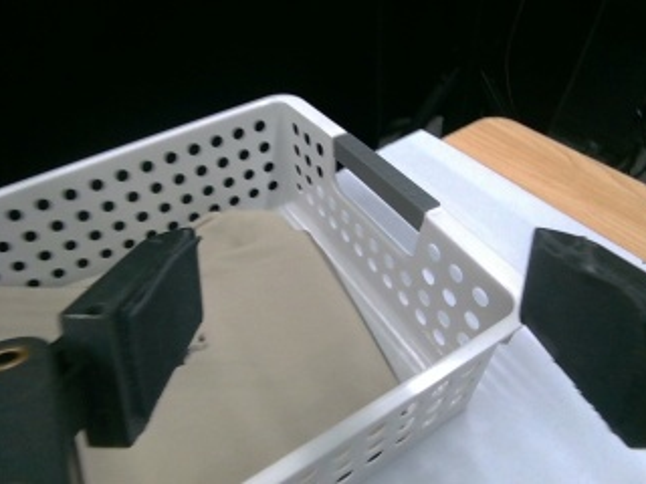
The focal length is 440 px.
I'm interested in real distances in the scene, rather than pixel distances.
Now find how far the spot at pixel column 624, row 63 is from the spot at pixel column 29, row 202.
1333 mm
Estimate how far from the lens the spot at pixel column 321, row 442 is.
130 mm
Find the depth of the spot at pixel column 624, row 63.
1097 mm
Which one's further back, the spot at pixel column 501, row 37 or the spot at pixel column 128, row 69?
The spot at pixel column 501, row 37
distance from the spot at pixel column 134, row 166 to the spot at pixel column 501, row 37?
1131 mm
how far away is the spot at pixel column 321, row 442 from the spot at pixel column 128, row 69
799 mm
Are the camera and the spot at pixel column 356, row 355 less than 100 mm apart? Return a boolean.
False
